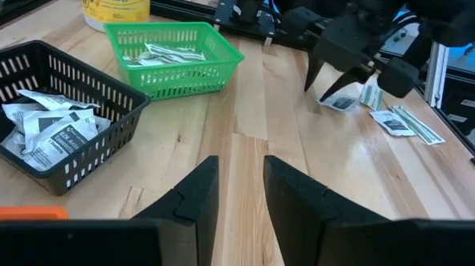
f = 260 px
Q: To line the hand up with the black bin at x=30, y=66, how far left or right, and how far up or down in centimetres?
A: 21.6 cm to the left and 1.9 cm up
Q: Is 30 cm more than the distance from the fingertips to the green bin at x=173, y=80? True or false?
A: true
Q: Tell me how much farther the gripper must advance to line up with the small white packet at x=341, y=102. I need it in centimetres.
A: 31.4 cm
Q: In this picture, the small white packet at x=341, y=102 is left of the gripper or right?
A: right
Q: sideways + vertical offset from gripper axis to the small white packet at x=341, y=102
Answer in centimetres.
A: 18.9 cm to the right and 5.6 cm down
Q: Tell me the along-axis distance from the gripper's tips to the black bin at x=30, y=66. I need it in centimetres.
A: 18.7 cm
